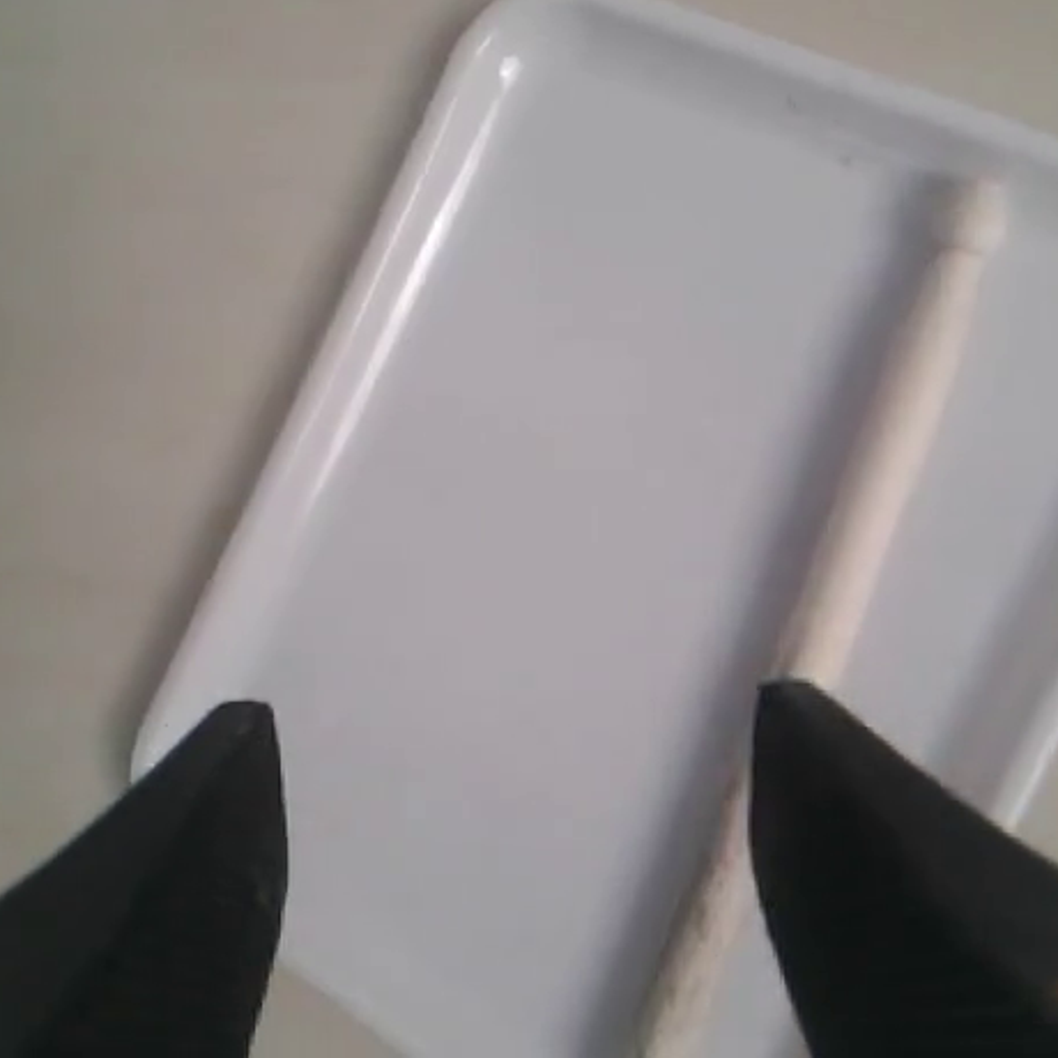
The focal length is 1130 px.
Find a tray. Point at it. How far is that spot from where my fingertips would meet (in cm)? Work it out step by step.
Where the fingertips would meet: at (509, 781), depth ≈ 12.0 cm
Tray: at (502, 592), depth ≈ 29.0 cm
Forward = object depth - fingertip depth = 29.0 - 12.0 = 17.0 cm
Right of the fingertips ≈ 0.0 cm
Down from the fingertips ≈ 0.0 cm
Distance = sqrt(forward^2 + right^2 + down^2) = sqrt(17.0^2 + 0.0^2 + 0.0^2) = 17.0 cm
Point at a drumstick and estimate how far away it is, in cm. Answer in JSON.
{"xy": [891, 449], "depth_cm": 26.2}
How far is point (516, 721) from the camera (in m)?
0.286
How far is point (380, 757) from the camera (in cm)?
29.7
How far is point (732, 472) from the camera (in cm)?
27.4
